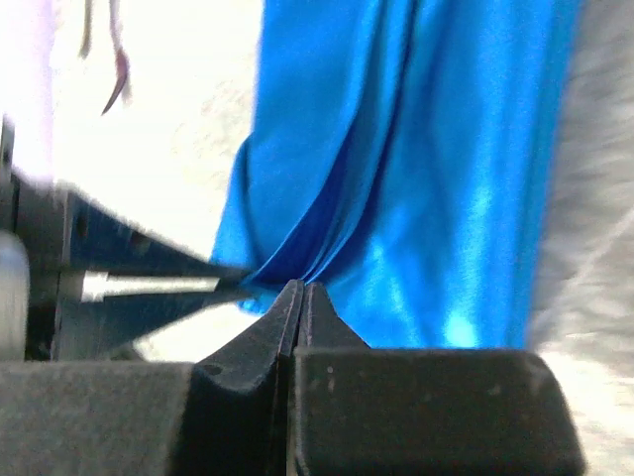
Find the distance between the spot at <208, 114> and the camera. Its depth is about 11.9 in.
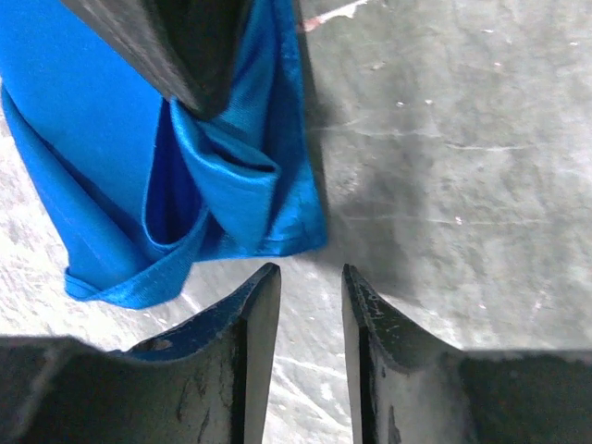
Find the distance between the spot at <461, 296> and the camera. Its depth is about 5.3 in.
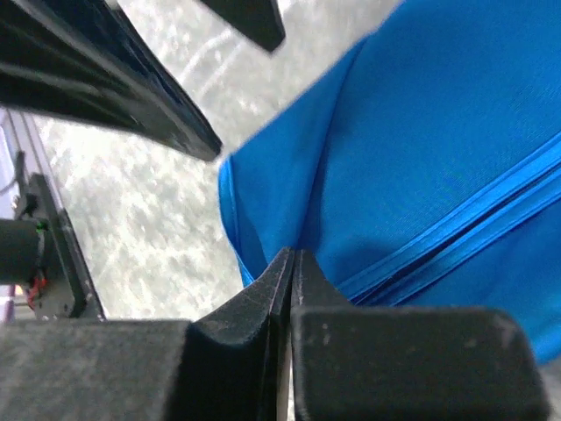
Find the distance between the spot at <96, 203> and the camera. Its depth is about 13.9 in.
